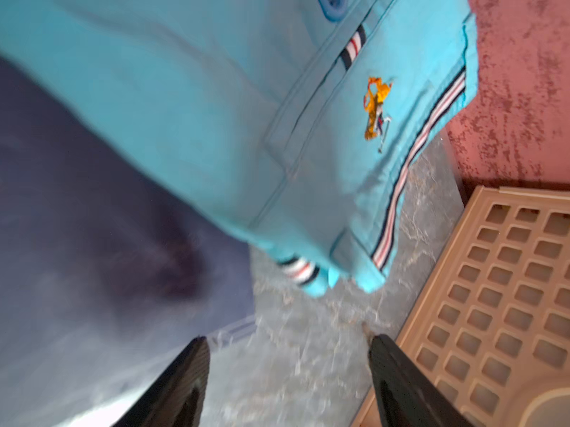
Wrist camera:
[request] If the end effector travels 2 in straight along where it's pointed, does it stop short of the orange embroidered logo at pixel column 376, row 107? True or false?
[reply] True
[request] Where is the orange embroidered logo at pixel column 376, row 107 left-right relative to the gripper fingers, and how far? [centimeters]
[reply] 4.6 cm right
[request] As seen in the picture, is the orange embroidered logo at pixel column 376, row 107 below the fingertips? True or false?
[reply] False
